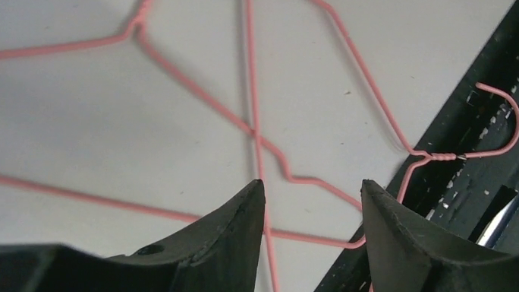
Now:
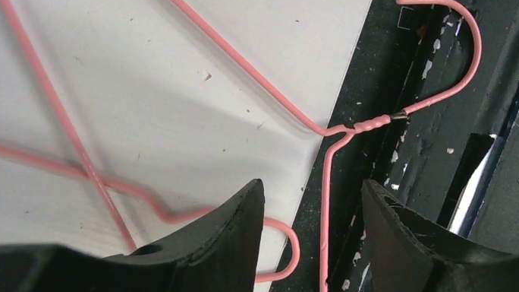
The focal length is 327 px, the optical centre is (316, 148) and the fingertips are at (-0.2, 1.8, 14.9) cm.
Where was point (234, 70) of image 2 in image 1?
[365, 93]
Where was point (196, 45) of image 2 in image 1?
[347, 71]
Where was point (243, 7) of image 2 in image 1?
[382, 57]
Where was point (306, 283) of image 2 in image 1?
[357, 264]
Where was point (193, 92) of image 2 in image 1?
[335, 100]
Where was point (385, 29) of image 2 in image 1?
[459, 101]
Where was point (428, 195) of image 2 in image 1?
[466, 219]
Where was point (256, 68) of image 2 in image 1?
[379, 97]
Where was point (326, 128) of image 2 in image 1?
[413, 150]
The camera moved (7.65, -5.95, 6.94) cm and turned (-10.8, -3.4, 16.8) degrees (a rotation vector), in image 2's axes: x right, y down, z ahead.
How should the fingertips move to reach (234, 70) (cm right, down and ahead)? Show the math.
Same point in image 1: (365, 93)
Lens distortion: small
Without the rotation = (365, 93) rotated by (10.8, 3.4, -16.8) degrees = (359, 11)
Shift in x = 359 - 234 = 125 px
Pixels from centre = 359 - 316 = 43 px
Depth = (focal length * move right - pixels from centre * move ahead) / shift = (327 * 7.65 - 43 * 6.94) / 125 = (2501.55 - 298.42) / 125 = 2203.13 / 125 = 17.6 cm
Right of the camera = (x - centre x) * depth / focal length = (234 - 316) * 17.6 / 327 = -4.4 cm
Down from the camera = (y - centre y) * depth / focal length = (70 - 148) * 17.6 / 327 = -4.2 cm
Offset = (right, down, depth) - fingertips = (-4.4, -4.2, 17.6) - (-0.2, 1.8, 14.9) = (-4.2, -6.0, 2.7) cm
If I closed now, would that point be between the fingertips? no
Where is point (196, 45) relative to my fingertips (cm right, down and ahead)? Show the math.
Same point in image 1: (347, 71)
Lens distortion: small
Without the rotation = (347, 71) rotated by (10.8, 3.4, -16.8) degrees = (334, -7)
Shift in x = 334 - 196 = 138 px
Pixels from centre = 334 - 316 = 18 px
Depth = (focal length * move right - pixels from centre * move ahead) / shift = (327 * 7.65 - 18 * 6.94) / 138 = (2501.55 - 124.92) / 138 = 2376.63 / 138 = 17.2 cm
Right of the camera = (x - centre x) * depth / focal length = (196 - 316) * 17.2 / 327 = -6.3 cm
Down from the camera = (y - centre y) * depth / focal length = (45 - 148) * 17.2 / 327 = -5.4 cm
Offset = (right, down, depth) - fingertips = (-6.3, -5.4, 17.2) - (-0.2, 1.8, 14.9) = (-6.1, -7.2, 2.3) cm
If I closed now, would that point be between the fingertips? no
